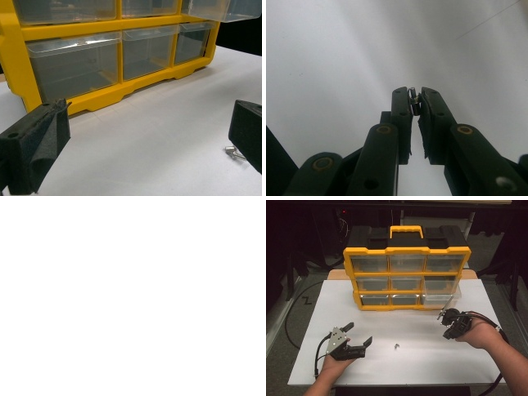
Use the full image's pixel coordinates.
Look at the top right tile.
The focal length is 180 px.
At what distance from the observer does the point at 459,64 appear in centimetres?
17.8

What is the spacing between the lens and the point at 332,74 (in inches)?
7.00

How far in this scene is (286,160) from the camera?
252 mm

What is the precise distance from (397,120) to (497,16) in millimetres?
162

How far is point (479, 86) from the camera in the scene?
18.2 centimetres

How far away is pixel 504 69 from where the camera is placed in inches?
7.04

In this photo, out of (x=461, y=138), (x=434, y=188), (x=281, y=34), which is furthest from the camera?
(x=434, y=188)

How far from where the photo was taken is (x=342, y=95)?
18.1 centimetres

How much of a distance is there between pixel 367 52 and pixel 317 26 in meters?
0.053

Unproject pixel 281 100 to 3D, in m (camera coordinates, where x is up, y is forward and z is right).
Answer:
(-0.003, 0.181, -0.118)

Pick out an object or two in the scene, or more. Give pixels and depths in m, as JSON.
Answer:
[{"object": "small metal screw", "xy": [413, 100], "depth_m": 0.106}]

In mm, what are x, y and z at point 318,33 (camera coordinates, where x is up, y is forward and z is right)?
(63, 171, -75)

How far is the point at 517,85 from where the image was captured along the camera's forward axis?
0.595 feet

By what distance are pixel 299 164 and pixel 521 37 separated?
26.6 centimetres

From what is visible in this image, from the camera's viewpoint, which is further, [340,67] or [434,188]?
[434,188]

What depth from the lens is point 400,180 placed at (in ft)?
0.644

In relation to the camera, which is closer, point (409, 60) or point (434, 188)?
point (409, 60)

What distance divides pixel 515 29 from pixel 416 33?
0.323 feet
